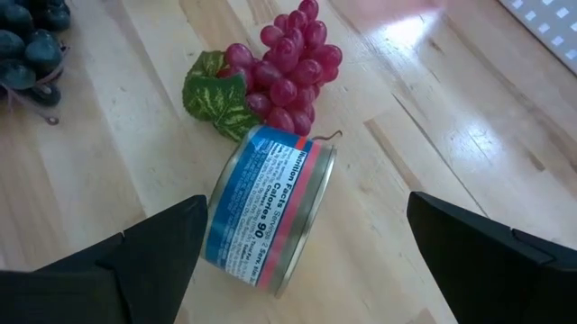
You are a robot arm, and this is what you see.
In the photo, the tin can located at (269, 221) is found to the left of the gripper.
